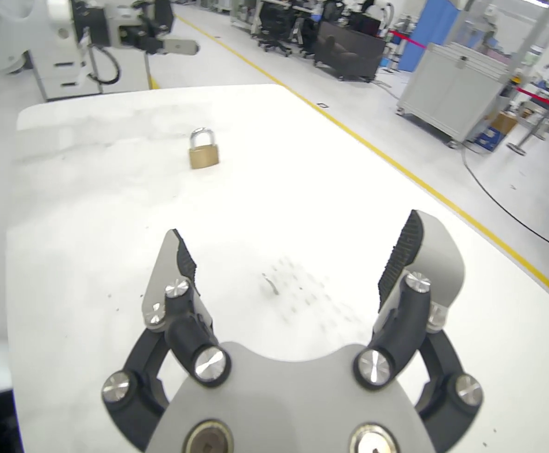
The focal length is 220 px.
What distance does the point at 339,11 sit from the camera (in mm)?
3314

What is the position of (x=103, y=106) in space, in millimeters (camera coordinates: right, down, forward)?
(-351, -246, 428)

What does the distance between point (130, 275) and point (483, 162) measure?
3.46 m

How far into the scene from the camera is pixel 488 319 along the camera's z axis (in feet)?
0.83

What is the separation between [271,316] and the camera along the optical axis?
22.2cm

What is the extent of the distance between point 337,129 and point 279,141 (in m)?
0.19

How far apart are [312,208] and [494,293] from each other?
28.1cm

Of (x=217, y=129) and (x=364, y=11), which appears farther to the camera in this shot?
(x=364, y=11)

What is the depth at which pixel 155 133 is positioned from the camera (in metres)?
0.40

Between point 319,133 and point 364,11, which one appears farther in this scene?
point 364,11

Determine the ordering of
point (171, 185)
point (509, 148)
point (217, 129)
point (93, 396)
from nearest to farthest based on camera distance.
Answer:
point (93, 396), point (171, 185), point (217, 129), point (509, 148)

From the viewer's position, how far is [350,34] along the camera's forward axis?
10.126 ft

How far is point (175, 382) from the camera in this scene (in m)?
0.18

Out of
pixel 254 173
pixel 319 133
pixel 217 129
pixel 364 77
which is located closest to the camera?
pixel 254 173

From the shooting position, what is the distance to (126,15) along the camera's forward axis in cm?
25.5

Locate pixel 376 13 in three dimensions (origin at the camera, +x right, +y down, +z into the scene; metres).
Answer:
(1.585, -3.320, 3.018)

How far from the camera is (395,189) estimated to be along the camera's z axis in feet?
1.33

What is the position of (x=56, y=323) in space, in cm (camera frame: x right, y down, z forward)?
(-20.1, 9.0, 19.5)

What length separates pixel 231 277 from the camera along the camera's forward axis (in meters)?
0.24

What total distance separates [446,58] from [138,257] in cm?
343.1

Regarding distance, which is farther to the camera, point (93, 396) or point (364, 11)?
point (364, 11)

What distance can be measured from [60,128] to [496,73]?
130.43 inches

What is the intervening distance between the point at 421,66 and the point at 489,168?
1.47 metres
